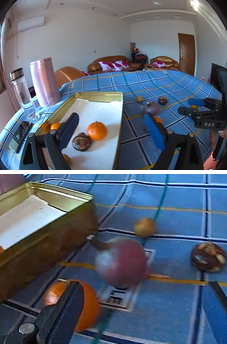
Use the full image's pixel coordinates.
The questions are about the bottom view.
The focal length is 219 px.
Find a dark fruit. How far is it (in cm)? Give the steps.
Location: (209, 256)
Edge pixels: (200, 271), (216, 244)
Span in the image = sqrt((216 - 200)^2 + (271 - 244)^2) = 31 px
Physical span ≈ 3.2 cm
Depth = focal length * physical span / span in the image = 219 * 3.2 / 31 = 22.6 cm
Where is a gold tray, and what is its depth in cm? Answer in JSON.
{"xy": [4, 263], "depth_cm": 18.8}
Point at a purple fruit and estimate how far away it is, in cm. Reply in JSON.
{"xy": [122, 261], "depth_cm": 19.0}
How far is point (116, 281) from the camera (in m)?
0.194
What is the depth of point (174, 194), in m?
0.389
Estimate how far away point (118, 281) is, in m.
0.194
